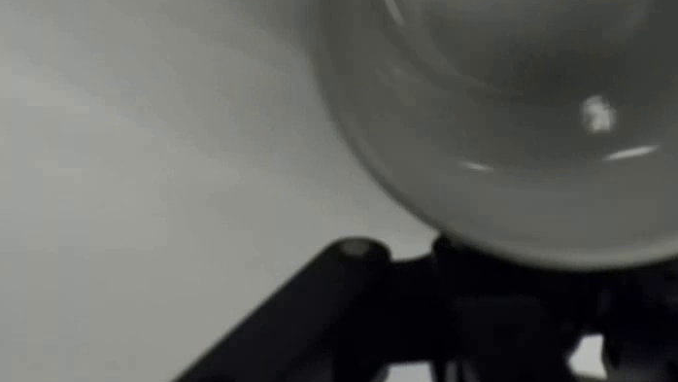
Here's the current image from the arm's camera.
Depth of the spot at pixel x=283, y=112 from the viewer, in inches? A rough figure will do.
9
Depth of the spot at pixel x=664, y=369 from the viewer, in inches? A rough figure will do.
4
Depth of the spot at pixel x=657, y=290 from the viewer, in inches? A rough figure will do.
5
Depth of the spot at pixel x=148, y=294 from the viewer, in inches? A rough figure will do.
10
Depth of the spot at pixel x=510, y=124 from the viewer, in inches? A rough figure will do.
7
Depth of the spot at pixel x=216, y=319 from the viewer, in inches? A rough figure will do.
10
